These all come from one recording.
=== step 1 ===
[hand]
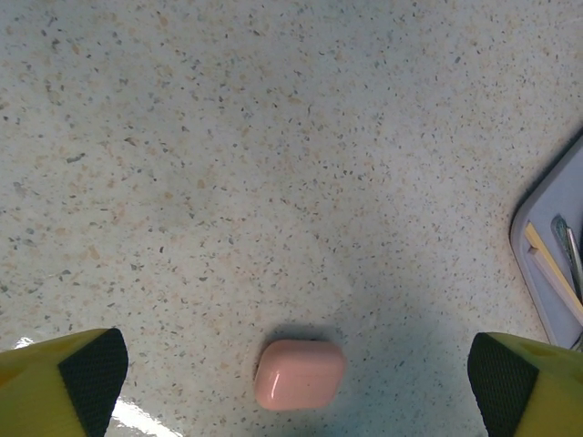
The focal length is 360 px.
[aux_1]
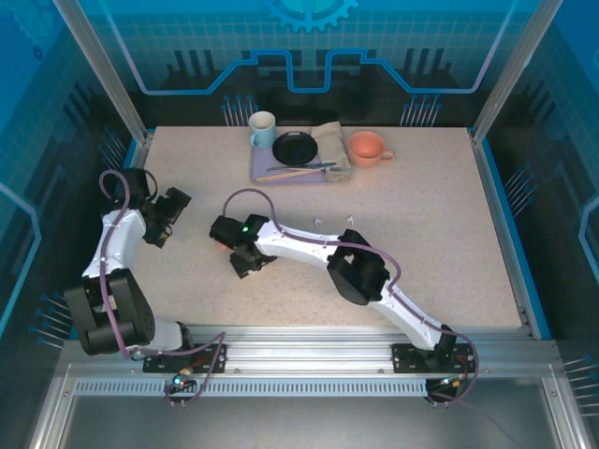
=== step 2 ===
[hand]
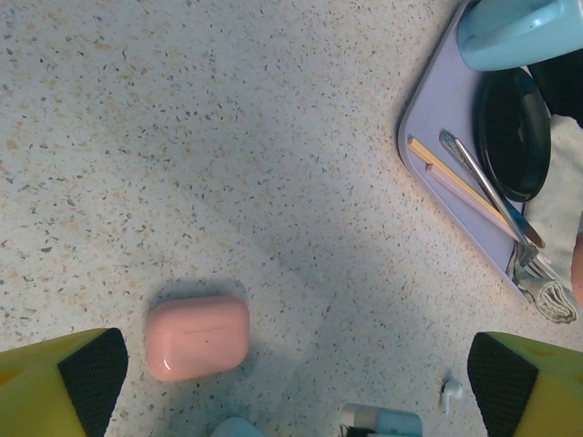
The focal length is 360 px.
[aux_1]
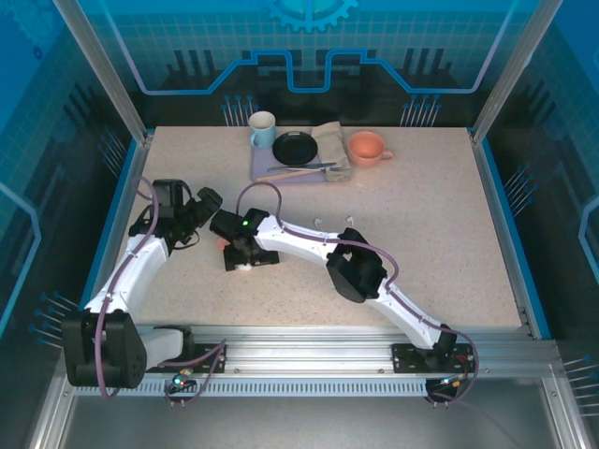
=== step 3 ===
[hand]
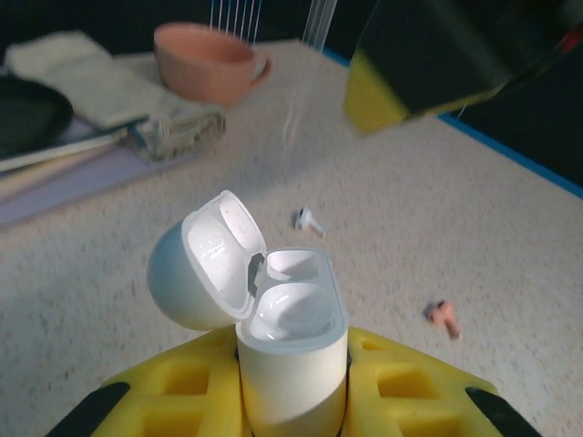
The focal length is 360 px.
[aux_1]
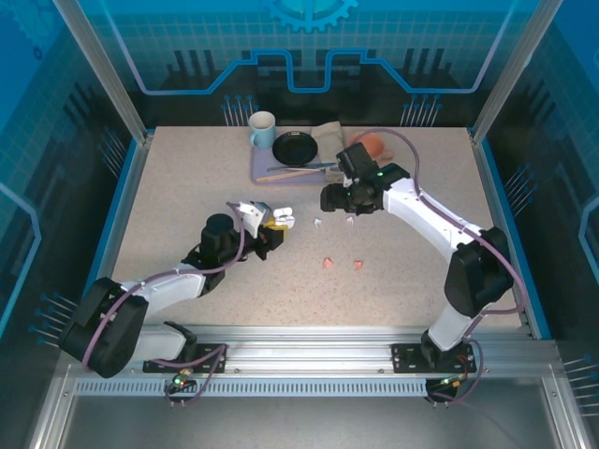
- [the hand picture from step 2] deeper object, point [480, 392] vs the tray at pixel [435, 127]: The tray at pixel [435, 127].
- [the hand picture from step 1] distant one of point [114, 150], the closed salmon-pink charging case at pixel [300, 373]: The closed salmon-pink charging case at pixel [300, 373].
